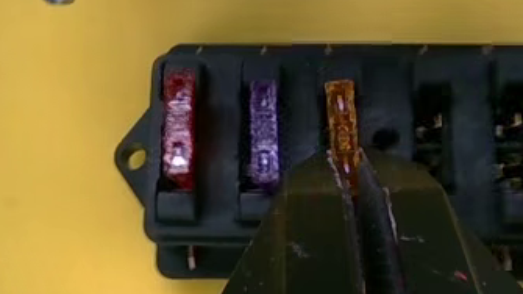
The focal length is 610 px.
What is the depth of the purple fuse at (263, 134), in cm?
11.3
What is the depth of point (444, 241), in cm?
6.9
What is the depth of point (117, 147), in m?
0.129
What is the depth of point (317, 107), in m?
0.113
